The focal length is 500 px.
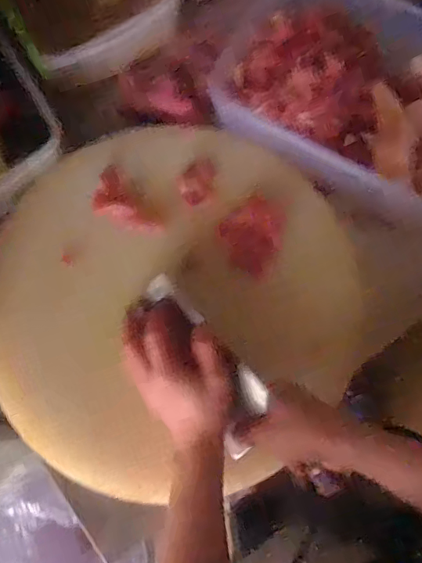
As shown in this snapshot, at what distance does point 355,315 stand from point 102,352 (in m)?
0.311

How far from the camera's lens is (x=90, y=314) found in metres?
0.604

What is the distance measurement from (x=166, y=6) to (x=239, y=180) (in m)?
0.225

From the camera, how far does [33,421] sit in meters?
0.540

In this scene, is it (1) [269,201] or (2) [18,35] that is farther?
(1) [269,201]

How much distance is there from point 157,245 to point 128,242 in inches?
1.48

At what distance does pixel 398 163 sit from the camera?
1.951 ft

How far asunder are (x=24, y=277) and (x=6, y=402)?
139 mm

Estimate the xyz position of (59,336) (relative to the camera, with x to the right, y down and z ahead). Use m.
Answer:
(-0.177, 0.065, 0.582)

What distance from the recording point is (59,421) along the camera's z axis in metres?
0.554

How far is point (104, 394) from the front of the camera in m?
0.588

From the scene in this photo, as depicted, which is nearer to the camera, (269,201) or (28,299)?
(28,299)

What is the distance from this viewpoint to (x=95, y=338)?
1.974ft

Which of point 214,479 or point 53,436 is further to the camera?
point 53,436

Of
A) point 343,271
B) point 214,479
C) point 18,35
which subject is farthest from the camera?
point 343,271

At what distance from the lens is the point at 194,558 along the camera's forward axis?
1.380 feet

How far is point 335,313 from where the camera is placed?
0.628m

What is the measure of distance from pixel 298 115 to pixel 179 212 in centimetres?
18.4

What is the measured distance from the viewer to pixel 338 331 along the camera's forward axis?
626mm

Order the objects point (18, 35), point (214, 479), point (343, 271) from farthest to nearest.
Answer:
point (343, 271) → point (18, 35) → point (214, 479)

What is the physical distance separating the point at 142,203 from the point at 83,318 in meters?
0.161

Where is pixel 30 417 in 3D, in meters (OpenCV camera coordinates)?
(-0.196, 0.148, 0.539)

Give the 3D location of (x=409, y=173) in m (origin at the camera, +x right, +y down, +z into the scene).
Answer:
(0.231, -0.126, 0.592)
